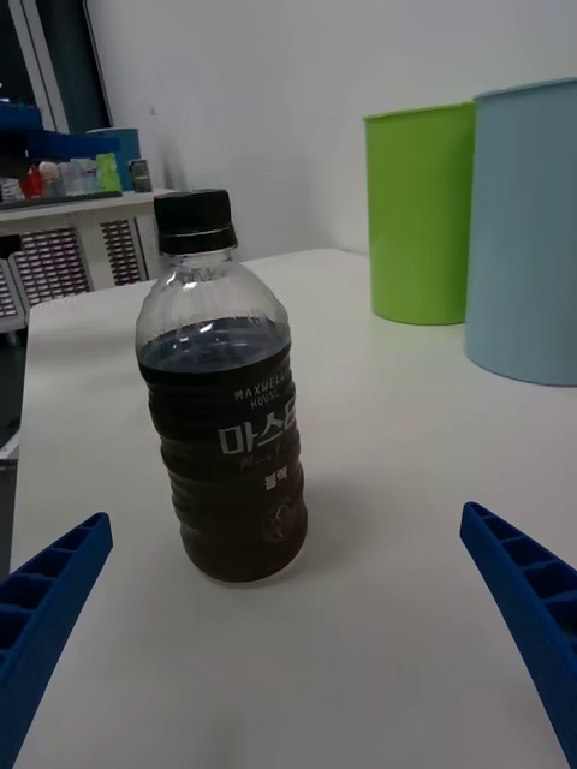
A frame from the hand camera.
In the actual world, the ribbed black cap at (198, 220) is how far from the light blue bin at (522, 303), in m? Roughly 0.299 m in a straight line.
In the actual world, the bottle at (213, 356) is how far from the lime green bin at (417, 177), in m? Roughly 0.392 m in a straight line.
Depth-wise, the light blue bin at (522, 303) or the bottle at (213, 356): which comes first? It's the bottle.
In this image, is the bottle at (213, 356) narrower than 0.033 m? Nope.
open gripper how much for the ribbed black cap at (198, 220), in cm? It measures about 2.9 cm.
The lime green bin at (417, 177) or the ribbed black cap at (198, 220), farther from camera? Looks like the lime green bin.
